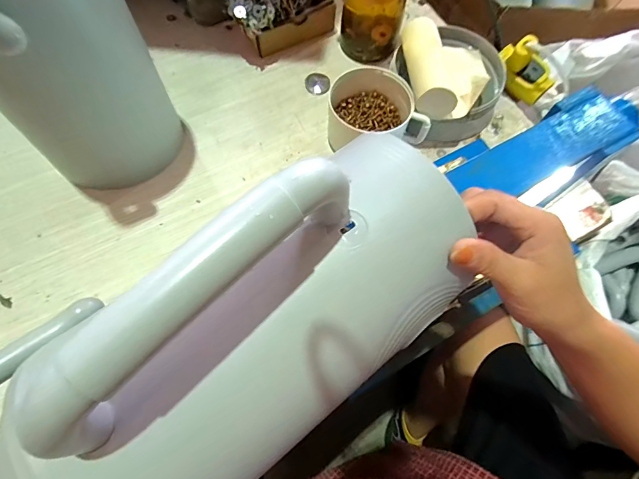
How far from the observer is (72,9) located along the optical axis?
0.348 metres

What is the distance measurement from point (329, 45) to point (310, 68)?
0.188 feet

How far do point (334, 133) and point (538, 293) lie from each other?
1.231ft

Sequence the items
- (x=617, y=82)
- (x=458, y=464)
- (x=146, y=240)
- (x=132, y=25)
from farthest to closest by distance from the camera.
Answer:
(x=617, y=82), (x=458, y=464), (x=146, y=240), (x=132, y=25)

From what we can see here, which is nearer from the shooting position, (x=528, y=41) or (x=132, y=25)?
(x=132, y=25)

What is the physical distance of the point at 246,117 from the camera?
585 millimetres

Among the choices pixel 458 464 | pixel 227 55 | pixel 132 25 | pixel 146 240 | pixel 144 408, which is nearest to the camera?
pixel 144 408

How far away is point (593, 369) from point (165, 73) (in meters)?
0.645

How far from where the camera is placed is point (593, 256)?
57.0cm

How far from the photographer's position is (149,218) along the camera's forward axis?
51.2 centimetres

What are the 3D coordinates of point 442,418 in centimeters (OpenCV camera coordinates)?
(26.4, 38.5, 83.9)

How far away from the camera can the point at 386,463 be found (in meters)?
0.666

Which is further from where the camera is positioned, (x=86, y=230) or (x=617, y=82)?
(x=617, y=82)

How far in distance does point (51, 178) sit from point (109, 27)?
0.804 feet

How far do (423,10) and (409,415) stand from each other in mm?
867

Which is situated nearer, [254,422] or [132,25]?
[254,422]

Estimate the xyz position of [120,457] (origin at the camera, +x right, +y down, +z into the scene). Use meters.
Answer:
(-0.096, 0.105, 0.189)

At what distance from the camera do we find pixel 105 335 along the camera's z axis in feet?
0.489

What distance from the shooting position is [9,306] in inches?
18.29

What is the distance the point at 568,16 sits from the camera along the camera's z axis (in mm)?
827

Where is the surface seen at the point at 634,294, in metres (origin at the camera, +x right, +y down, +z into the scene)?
(0.530, 0.092, 0.658)

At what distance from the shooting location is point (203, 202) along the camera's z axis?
0.519m

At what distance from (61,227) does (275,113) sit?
1.086ft
